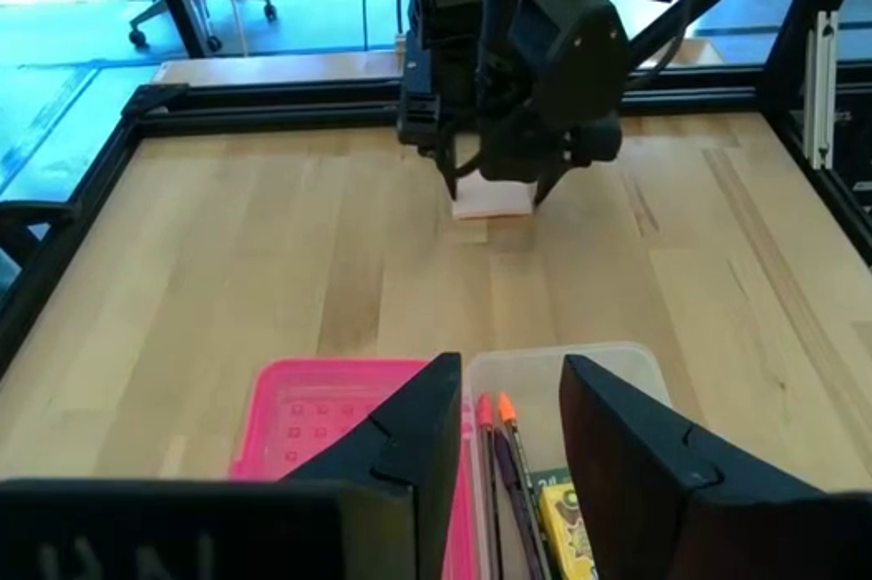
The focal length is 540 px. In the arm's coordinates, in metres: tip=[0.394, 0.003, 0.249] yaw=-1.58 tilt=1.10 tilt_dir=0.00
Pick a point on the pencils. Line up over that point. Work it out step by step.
Pencils: at (504, 461)
Going straight down, the gripper lands: below the picture
Gap right in the picture: about 0.010 m
Gap up in the picture: about 0.096 m
Picture right, in the arm's axes = (cos(yaw), sin(yaw)) = (cos(-1.58), sin(-1.58)) = (-0.009, -1.000)
Picture up, in the arm's axes = (-sin(yaw), cos(yaw)) = (1.000, -0.009)
Move = gap right * picture right + gap up * picture up = 0.010 * (-0.009, -1.000) + 0.096 * (1.000, -0.009) = (0.096, -0.011) m
New position = tip + move = (0.394, 0.003) + (0.096, -0.011) = (0.490, -0.008) m
Length of the move = sqrt(0.096^2 + (-0.011)^2) = 0.097 m
Lined up to begin with (within 0.02 m)? 0.097 >= 0.02, so no
